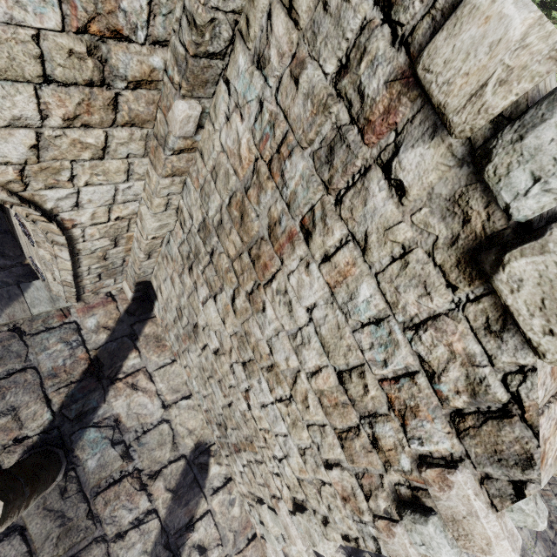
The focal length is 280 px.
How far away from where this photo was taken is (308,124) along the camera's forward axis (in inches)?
79.0

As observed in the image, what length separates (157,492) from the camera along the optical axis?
5.36 metres

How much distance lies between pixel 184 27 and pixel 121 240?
11.3ft

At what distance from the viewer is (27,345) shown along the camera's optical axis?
5316 millimetres

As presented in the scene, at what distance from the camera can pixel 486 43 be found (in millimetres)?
1114

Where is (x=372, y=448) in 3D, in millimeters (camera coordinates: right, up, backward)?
(800, -1456, -2383)

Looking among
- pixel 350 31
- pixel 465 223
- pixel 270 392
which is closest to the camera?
pixel 465 223

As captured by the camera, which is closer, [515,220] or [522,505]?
[515,220]

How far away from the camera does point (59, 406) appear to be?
5.18 metres

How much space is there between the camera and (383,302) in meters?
1.92

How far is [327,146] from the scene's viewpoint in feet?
6.35

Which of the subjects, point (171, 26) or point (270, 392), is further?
point (270, 392)

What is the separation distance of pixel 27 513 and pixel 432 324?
6.68 metres

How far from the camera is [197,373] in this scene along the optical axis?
548 cm

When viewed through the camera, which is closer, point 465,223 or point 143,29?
point 465,223

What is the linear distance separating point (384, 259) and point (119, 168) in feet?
10.6

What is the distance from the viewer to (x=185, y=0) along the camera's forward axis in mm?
2115

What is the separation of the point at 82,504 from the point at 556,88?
292 inches

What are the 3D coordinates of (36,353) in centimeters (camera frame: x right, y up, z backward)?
(-462, -144, -532)

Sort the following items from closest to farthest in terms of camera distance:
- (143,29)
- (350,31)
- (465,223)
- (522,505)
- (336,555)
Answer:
1. (465,223)
2. (350,31)
3. (522,505)
4. (143,29)
5. (336,555)

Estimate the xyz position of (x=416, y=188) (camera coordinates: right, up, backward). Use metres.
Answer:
(0.77, 0.50, -1.55)

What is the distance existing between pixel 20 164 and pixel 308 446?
418 centimetres

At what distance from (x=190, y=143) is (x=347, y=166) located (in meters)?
2.07
